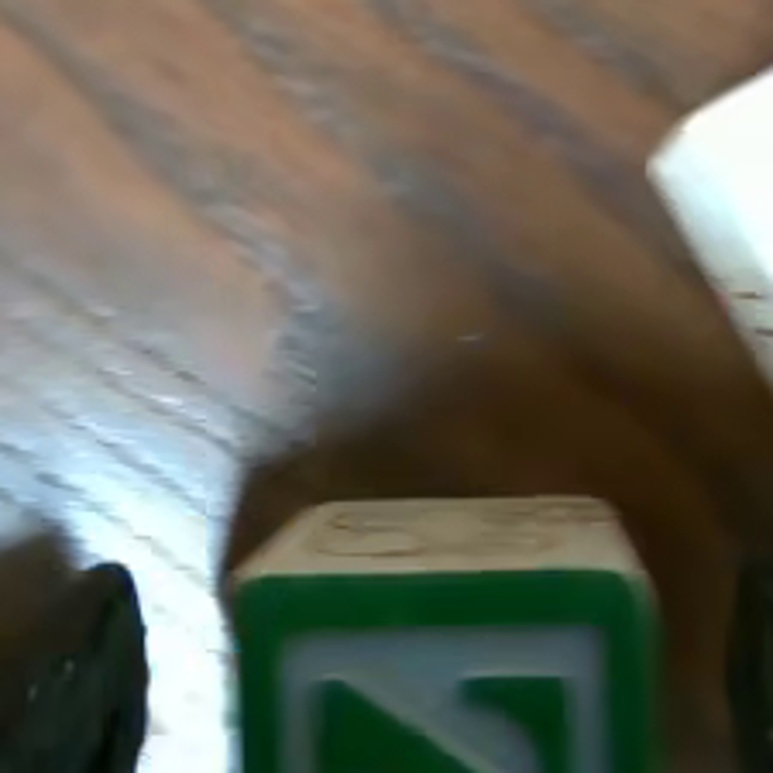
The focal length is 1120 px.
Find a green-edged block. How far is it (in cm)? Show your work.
Position in the image: (444, 616)
Edges: (242, 685), (654, 685)
Apparent size = 654 - 242 = 412 px
Physical size: about 2.9 cm
Distance = focal length * physical size / apparent size = 1120 * 2.9 / 412 = 7.9 cm
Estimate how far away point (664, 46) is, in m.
0.109
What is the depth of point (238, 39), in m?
0.113
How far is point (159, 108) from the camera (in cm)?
11.3
